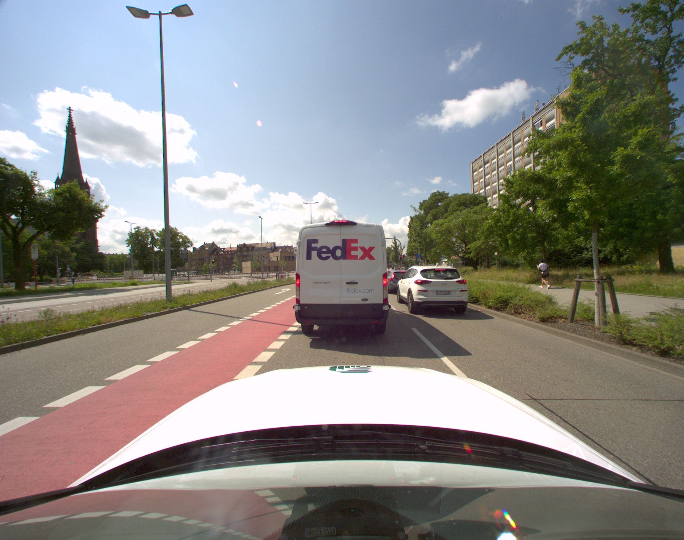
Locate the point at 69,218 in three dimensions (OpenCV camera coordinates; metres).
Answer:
(-24.32, -4.34, 22.45)

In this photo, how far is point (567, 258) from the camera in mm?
26426

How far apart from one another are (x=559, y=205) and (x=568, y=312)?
3550 mm

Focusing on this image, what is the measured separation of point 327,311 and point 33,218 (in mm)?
31749

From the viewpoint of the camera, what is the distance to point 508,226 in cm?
1740

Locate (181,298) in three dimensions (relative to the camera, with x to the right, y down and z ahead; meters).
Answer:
(-7.62, 1.38, 11.82)

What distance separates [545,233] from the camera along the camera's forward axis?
18879 millimetres

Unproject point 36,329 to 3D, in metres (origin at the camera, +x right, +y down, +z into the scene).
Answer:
(-7.23, 1.40, 5.96)

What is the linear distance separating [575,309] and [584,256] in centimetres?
2509

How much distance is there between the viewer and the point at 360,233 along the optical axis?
5.34m

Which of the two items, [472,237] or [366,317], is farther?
[472,237]

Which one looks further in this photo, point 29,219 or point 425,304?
point 29,219

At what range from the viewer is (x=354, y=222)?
5.33 meters

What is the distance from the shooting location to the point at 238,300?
12.7 m

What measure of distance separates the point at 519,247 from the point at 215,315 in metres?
17.1

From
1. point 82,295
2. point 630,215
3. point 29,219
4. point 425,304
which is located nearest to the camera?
point 425,304

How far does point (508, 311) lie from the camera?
8044mm

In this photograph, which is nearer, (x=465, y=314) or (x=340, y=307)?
(x=340, y=307)

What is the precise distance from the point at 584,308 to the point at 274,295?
1350 centimetres

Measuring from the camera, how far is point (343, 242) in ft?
17.6

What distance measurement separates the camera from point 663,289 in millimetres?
9608

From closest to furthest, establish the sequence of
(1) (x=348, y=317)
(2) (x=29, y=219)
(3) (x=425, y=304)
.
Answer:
1. (1) (x=348, y=317)
2. (3) (x=425, y=304)
3. (2) (x=29, y=219)

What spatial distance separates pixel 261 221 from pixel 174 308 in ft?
152
